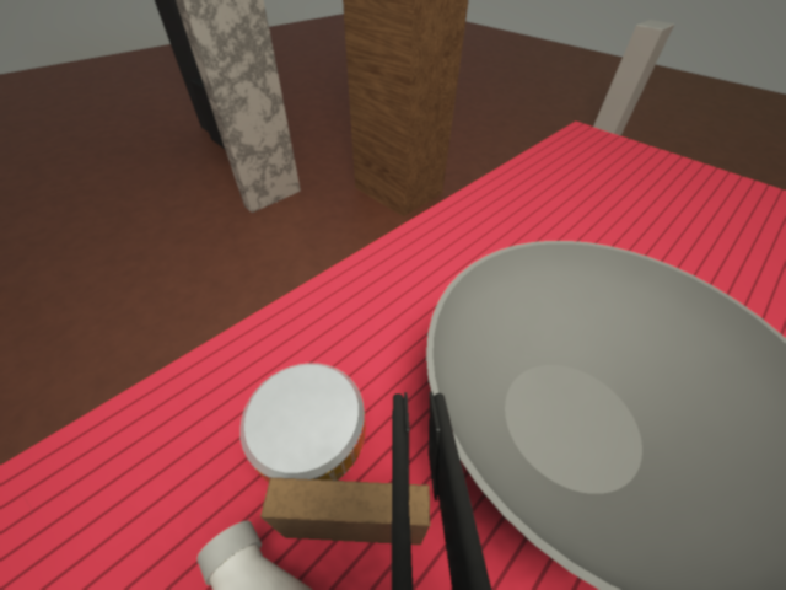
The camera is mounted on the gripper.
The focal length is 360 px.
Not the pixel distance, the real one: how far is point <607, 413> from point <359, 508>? 0.208 metres.
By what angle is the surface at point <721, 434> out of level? 48°.
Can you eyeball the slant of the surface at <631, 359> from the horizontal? 46°.
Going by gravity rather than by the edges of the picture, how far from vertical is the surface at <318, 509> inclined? 90°.
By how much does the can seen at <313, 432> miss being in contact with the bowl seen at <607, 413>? 0.062 metres.
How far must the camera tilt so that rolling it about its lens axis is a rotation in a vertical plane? 48°.
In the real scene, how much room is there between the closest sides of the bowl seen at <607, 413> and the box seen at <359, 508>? 0.024 metres.
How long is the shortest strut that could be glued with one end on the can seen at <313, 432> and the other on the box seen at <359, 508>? 0.006 metres.
